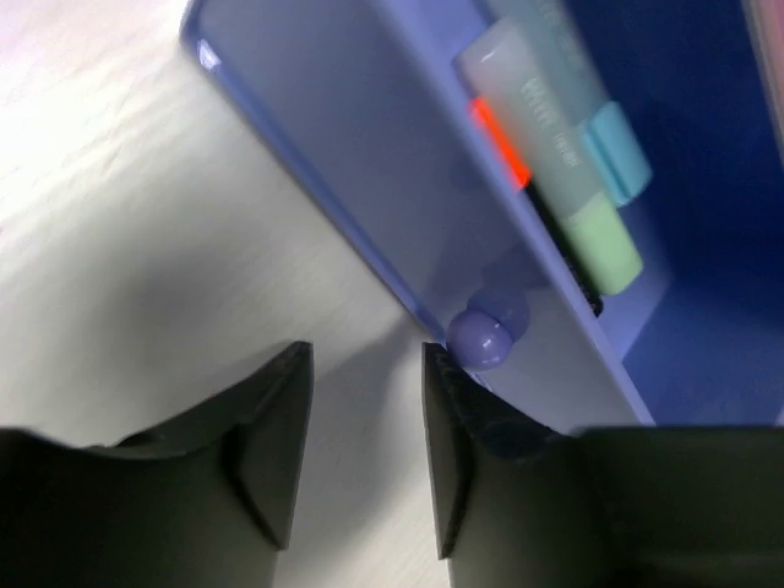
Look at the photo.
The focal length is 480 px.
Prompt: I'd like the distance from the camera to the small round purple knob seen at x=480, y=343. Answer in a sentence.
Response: From where the picture was taken, the small round purple knob seen at x=480, y=343 is about 13.4 centimeters away.

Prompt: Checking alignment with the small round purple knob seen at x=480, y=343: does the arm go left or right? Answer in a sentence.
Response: Relative to my fingers, the small round purple knob seen at x=480, y=343 is on my right.

